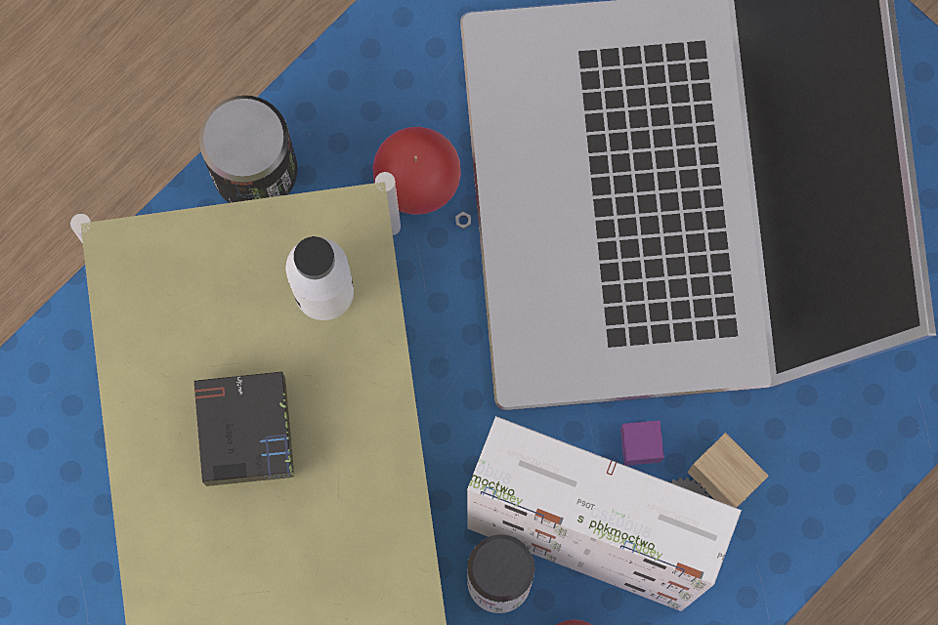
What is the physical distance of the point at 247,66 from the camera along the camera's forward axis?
10.015ft

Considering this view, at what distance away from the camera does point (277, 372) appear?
73.43 inches

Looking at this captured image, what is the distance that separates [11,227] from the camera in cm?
301.3

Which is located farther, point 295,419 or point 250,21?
point 250,21

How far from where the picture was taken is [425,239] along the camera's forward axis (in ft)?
6.816

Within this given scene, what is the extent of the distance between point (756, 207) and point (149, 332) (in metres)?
0.535

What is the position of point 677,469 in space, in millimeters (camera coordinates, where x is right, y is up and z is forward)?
(176, -133, 2039)

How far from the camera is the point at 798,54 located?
200.9cm

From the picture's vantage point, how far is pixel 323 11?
306.7 centimetres

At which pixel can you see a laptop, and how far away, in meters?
[691, 195], 2.072 meters

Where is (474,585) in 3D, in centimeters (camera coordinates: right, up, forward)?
(0.4, -21.4, 189.0)

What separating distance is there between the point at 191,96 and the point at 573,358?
1136 millimetres

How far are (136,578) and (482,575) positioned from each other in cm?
26.9

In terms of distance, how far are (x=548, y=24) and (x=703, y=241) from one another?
235 millimetres

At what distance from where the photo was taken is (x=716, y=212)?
206.9 cm

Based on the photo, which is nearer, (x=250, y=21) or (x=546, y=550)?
(x=546, y=550)

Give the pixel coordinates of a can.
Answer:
[500,573]

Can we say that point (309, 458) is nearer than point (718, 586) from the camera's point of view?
Yes

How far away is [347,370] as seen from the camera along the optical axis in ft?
6.219
